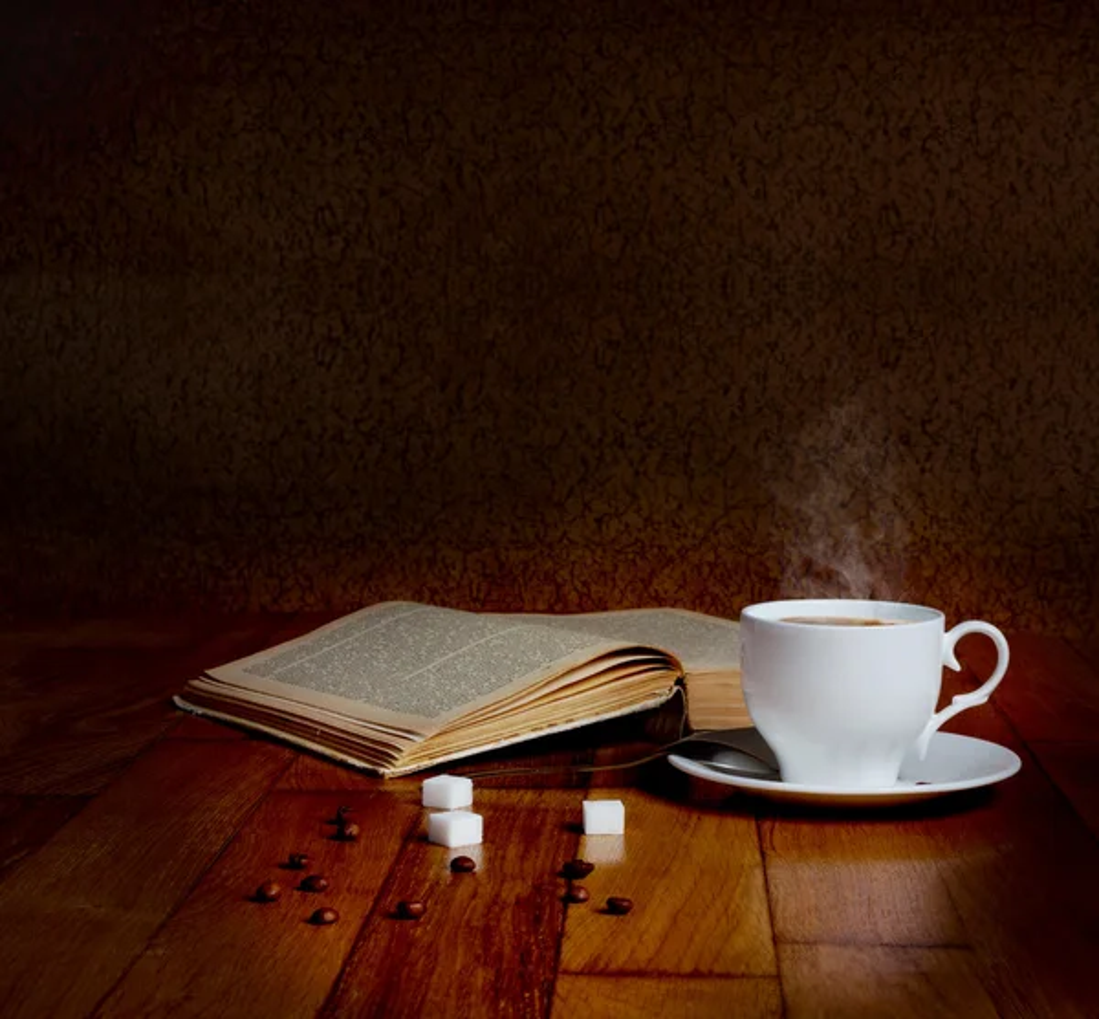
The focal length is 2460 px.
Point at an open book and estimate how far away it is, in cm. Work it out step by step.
Position in the image: (473, 679)
Edges: (176, 701), (737, 662)
Size in pixels = √((737 − 176)² + (701 − 662)²) = 562 px
Real size ≈ 27.4 cm
Distance = focal length × real size ÷ size in pixels = 2460 × 27.4 ÷ 562 = 119.9 cm
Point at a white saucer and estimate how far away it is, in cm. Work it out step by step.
Position in the image: (911, 785)
Edges: (680, 770), (1021, 766)
Size in pixels = √((1021 − 680)² + (770 − 766)²) = 341 px
Real size ≈ 14.7 cm
Distance = focal length × real size ÷ size in pixels = 2460 × 14.7 ÷ 341 = 106.0 cm
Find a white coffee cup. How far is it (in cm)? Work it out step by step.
Position in the image: (852, 684)
Edges: (744, 693), (1006, 669)
Size in pixels = √((1006 − 744)² + (693 − 669)²) = 263 px
Real size ≈ 11.0 cm
Distance = focal length × real size ÷ size in pixels = 2460 × 11.0 ÷ 263 = 102.9 cm
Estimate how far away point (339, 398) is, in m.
1.607
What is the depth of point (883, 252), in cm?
156.6
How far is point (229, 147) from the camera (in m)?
1.600
